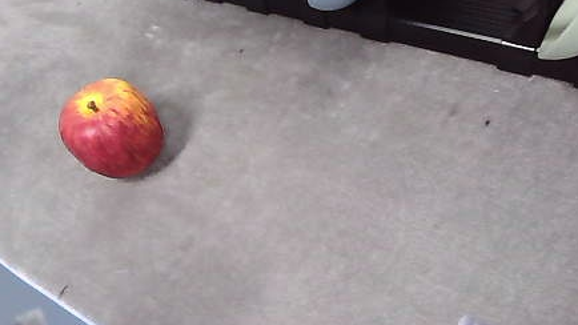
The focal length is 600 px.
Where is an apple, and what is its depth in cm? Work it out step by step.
Position in the image: (109, 127)
Opposite edges: (77, 93), (149, 166)
Span in pixels = √((149 - 77)² + (166 - 93)²) = 103 px
True span ≈ 7.6 cm
Distance = focal length × true span / span in pixels = 600 × 7.6 / 103 = 44.3 cm
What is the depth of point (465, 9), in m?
0.450
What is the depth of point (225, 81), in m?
0.503
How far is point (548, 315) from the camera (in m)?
0.339
